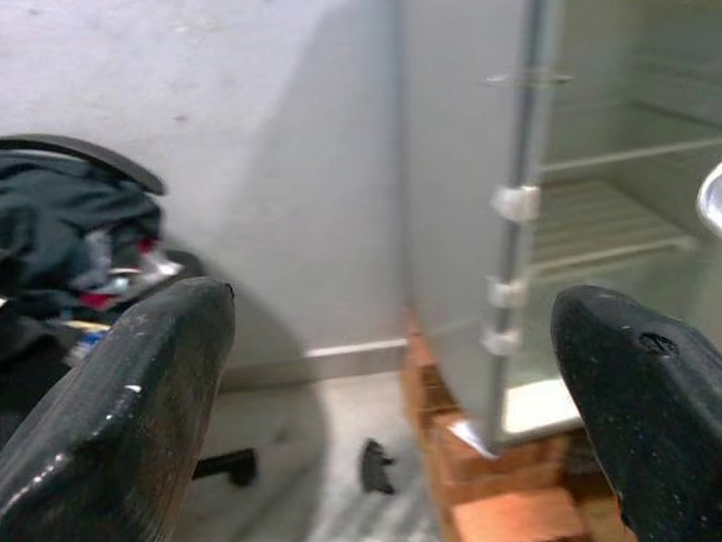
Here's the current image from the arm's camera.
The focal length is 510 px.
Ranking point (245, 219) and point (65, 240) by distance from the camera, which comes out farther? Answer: point (245, 219)
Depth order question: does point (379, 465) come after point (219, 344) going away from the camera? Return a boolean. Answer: true
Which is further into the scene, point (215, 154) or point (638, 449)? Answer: point (215, 154)
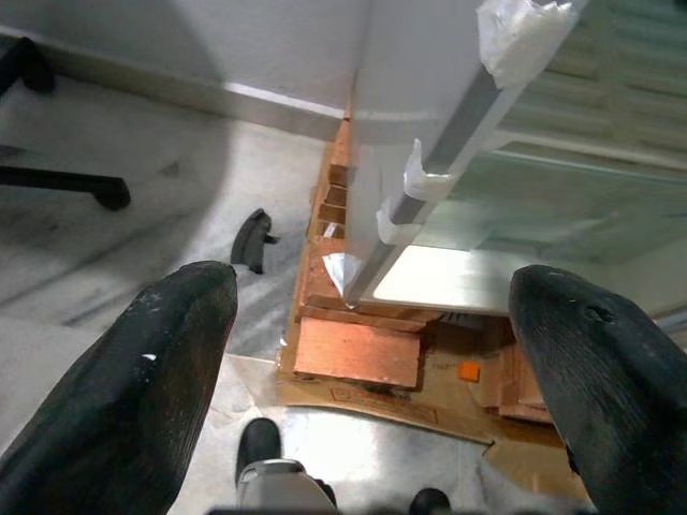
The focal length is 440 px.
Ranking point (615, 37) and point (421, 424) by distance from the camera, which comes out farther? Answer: point (421, 424)
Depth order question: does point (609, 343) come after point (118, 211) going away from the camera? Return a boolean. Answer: false
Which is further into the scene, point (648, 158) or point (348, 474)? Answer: point (348, 474)
